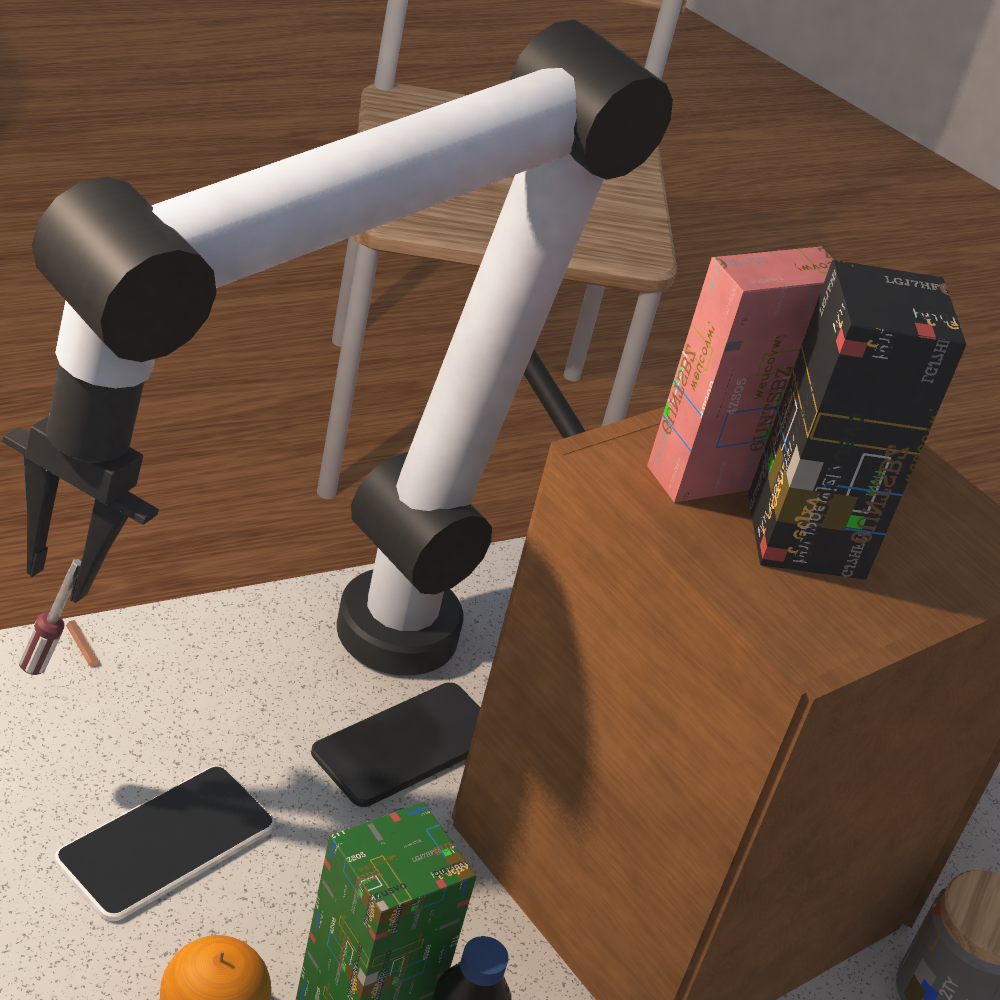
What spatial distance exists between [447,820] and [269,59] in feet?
8.208

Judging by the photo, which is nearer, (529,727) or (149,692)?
(529,727)

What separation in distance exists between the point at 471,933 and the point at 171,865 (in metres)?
0.231

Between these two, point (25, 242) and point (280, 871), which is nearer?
point (280, 871)

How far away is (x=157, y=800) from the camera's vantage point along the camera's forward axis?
1.463 meters

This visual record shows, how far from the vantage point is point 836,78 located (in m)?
4.062

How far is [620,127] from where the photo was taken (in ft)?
4.439

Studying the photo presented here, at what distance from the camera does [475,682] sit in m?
1.638

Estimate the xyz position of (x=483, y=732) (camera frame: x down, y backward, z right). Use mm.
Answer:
(176, -1436, -12)

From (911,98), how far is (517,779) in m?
2.870

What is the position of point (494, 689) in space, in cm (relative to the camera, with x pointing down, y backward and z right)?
(14.1, -140.7, -0.4)

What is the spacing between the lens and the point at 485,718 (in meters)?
1.428

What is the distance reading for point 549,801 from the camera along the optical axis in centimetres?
138.8

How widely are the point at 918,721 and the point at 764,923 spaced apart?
7.33 inches

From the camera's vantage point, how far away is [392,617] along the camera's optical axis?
1.612 meters

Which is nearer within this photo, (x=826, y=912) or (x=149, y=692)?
(x=826, y=912)

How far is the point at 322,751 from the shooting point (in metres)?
1.534

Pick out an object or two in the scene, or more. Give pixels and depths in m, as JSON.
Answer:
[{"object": "box", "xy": [853, 418], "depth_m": 1.142}, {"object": "screwdriver", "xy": [47, 629], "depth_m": 1.357}]
